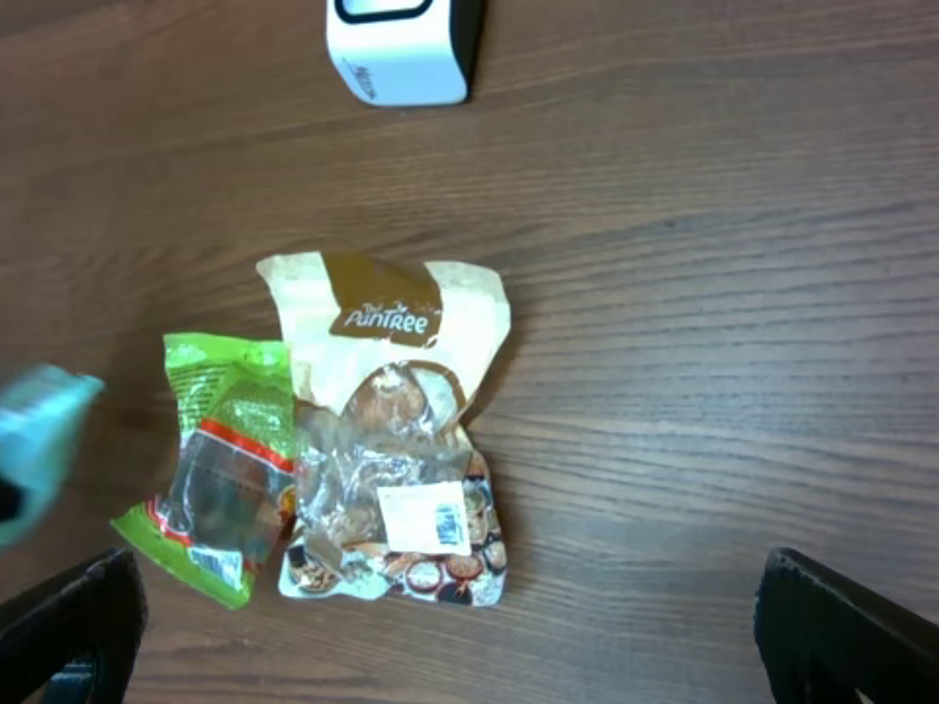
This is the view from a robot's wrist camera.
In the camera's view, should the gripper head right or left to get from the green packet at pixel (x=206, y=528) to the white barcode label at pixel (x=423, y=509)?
right

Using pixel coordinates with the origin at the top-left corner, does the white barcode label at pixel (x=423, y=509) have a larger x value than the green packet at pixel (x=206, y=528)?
yes

